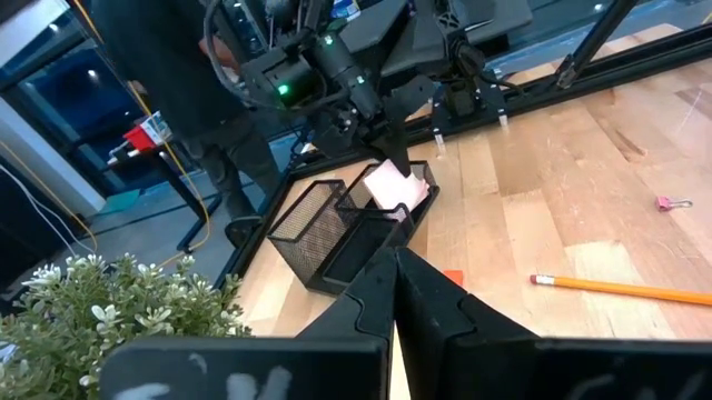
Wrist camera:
Let me know the depth of point (404, 268).

0.090 m.

Let me know the depth of point (293, 133).

3.444 m.

Let me know the depth of point (663, 249).

0.310 m.

Let me know the depth of point (37, 232).

3.255 m.

Let me know the depth of point (520, 118).

0.578 m.

Let me know the depth of point (581, 149).

0.457 m.

How far is point (663, 249) from point (37, 232)?

4.361 m.

Find the distance between point (638, 126) and the camera.

0.446 m.

